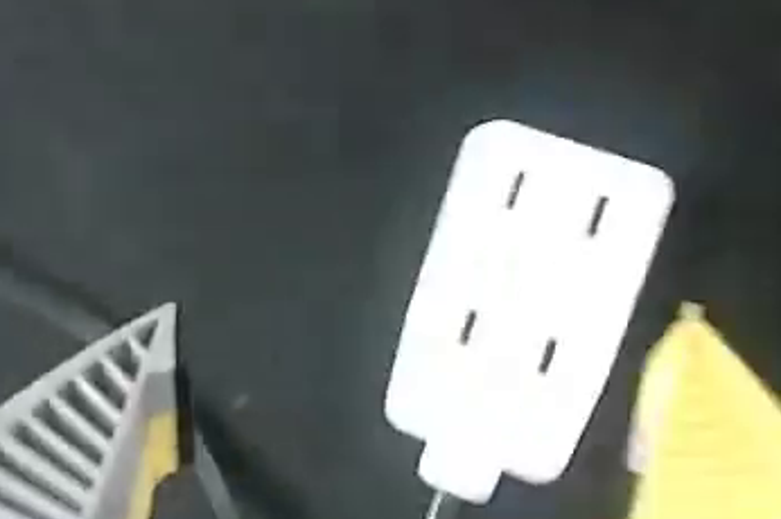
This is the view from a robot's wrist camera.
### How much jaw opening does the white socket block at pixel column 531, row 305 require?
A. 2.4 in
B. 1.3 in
B.

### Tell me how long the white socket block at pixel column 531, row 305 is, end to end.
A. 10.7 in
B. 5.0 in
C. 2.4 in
C.

